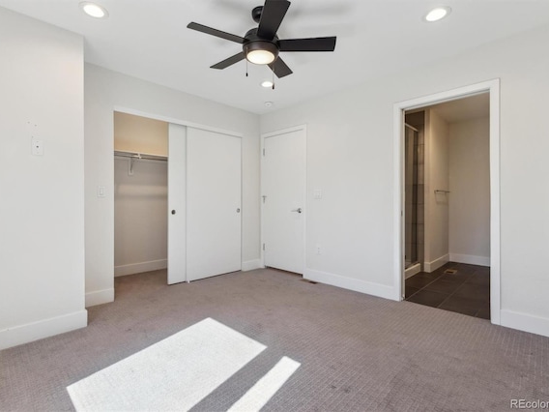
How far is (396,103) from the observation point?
10.5 ft

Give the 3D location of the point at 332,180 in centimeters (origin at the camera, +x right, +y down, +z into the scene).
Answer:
(76, -34, 376)

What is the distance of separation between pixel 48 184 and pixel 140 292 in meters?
1.63

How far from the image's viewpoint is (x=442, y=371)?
1842 mm

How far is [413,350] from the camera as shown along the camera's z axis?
2.10m

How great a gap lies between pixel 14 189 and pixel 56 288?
0.86 m

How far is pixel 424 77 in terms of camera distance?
119 inches

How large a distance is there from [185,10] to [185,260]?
112 inches

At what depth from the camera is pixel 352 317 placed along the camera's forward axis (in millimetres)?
2697

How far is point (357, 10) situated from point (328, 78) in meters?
1.20

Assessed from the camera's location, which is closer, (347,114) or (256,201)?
(347,114)

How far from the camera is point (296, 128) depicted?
4.14 meters

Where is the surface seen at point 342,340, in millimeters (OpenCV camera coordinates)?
(531, 1060, 2230)

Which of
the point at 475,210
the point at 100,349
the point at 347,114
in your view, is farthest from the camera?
the point at 475,210

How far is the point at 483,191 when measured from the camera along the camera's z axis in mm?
5055

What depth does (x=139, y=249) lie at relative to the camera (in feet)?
14.1

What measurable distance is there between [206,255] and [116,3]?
2.96 metres

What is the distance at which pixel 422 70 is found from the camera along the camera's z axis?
303 centimetres

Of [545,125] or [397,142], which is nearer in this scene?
[545,125]

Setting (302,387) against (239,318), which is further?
(239,318)

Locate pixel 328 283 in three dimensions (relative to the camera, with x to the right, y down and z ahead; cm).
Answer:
(71, 104, 378)

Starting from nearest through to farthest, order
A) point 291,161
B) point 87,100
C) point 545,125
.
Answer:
point 545,125 < point 87,100 < point 291,161

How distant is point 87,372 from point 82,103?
2133 millimetres
